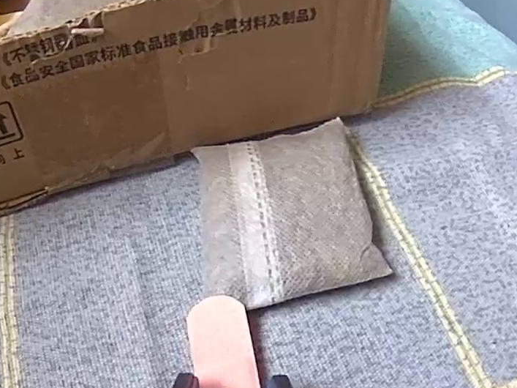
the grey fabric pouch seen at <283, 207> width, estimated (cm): 6.1
